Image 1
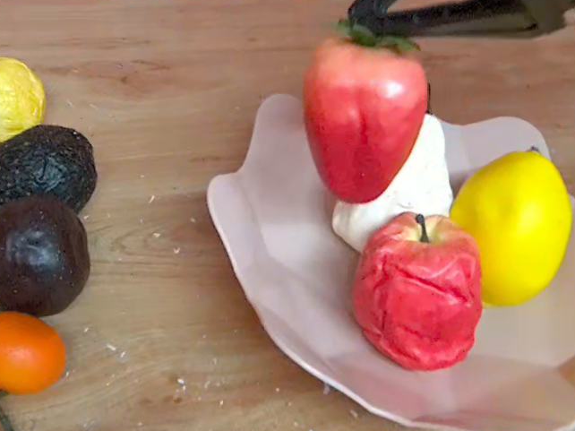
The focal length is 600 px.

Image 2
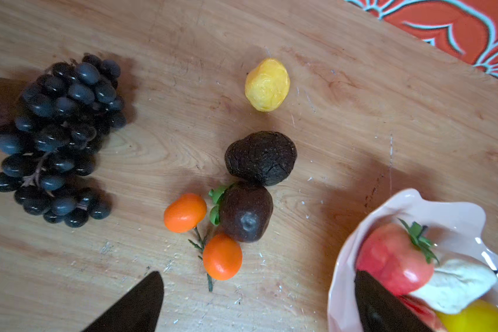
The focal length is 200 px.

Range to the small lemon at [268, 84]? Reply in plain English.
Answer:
The small lemon at [268, 84] is at a depth of 224 millimetres.
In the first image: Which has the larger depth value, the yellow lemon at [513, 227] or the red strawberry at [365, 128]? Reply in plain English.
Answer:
Seen from the camera, of the yellow lemon at [513, 227] and the red strawberry at [365, 128] the further one is the yellow lemon.
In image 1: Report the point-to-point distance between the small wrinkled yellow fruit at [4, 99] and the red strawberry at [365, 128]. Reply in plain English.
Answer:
distance from the small wrinkled yellow fruit at [4, 99] to the red strawberry at [365, 128] is roughly 259 millimetres
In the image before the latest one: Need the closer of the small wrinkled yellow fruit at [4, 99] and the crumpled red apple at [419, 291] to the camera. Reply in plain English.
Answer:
Checking the small wrinkled yellow fruit at [4, 99] against the crumpled red apple at [419, 291], the one with less depth is the crumpled red apple.
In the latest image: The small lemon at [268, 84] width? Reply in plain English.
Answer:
The real-world width of the small lemon at [268, 84] is close to 54 millimetres.
